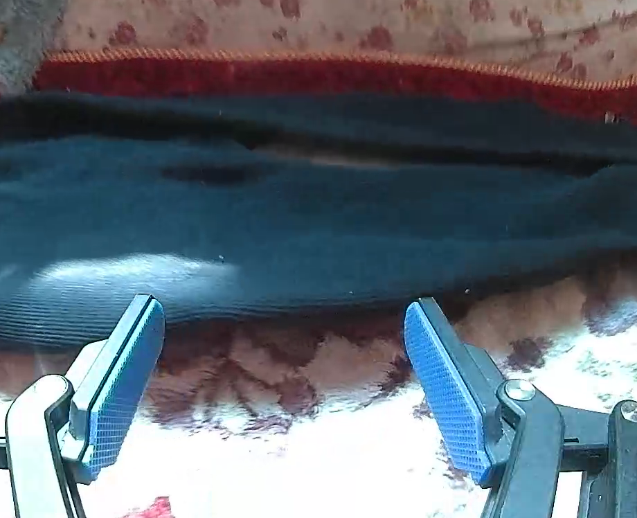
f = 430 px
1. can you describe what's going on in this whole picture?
a two-fingered gripper with blue textured pads is held open over some soft fabric. a dark blue cloth lies across the middle, on top of a fluffy patterned blanket in cream and dark red. bright light is washing out the lower part of the view.
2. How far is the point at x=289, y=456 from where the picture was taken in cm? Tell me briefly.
15.6 centimeters.
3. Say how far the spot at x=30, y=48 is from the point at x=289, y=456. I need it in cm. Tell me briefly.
Estimated: 45.6 centimeters.
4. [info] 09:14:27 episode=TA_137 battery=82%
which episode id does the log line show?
the episode id in the log is TA_137.
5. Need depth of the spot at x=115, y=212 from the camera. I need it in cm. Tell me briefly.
Roughly 21.3 centimeters.
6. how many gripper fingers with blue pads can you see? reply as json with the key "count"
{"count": 2}
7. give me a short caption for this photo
open gripper over dark blue cloth
